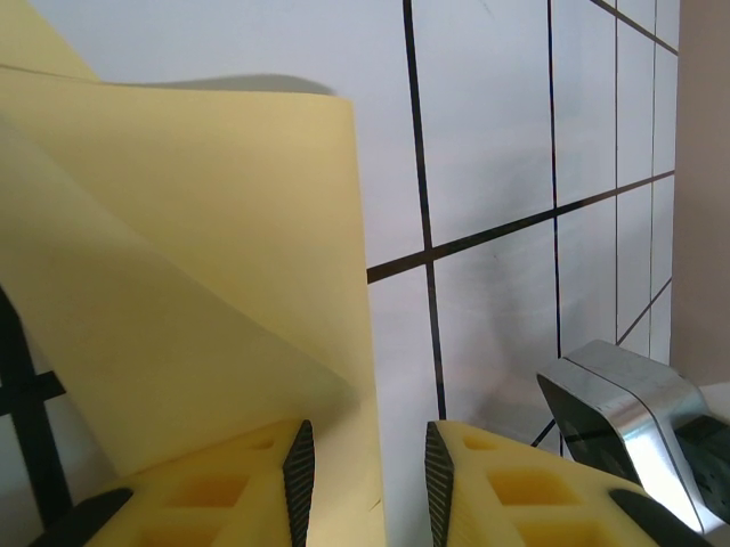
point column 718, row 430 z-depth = 9.8 centimetres
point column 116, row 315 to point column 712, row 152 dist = 54.0 centimetres
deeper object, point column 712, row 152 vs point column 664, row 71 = point column 712, row 152
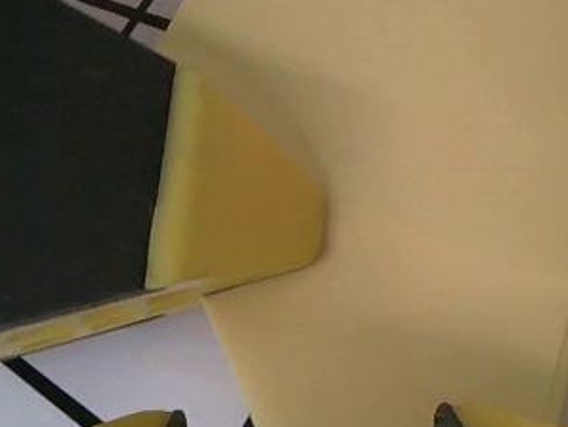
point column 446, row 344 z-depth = 14.9 centimetres
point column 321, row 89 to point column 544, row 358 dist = 8.1 centimetres
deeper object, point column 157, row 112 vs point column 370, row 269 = point column 370, row 269
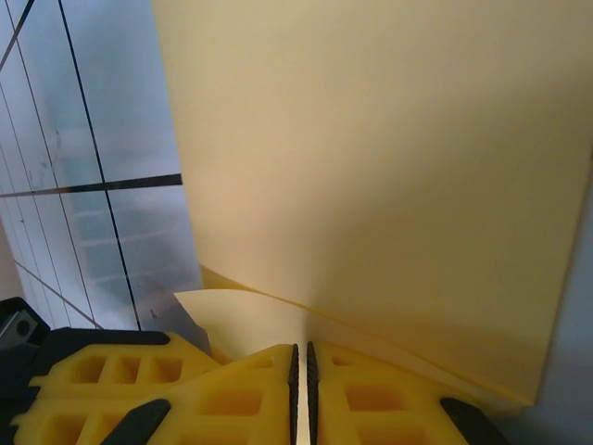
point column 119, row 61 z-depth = 13.4 centimetres
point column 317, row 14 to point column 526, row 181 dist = 4.8 centimetres
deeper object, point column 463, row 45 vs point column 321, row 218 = point column 321, row 218
